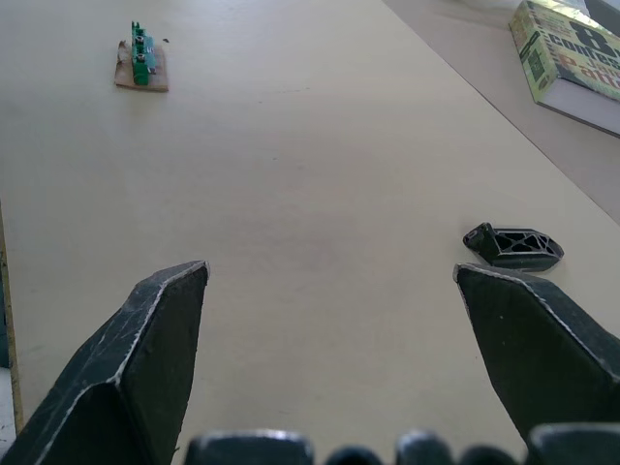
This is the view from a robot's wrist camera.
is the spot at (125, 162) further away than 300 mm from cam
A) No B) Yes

A) No

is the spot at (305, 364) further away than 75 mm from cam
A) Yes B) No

A) Yes

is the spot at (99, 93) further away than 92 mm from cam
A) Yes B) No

A) Yes

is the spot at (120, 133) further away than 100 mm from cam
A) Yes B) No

A) Yes

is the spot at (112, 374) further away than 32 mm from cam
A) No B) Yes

B) Yes

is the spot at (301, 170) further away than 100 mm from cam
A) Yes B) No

A) Yes

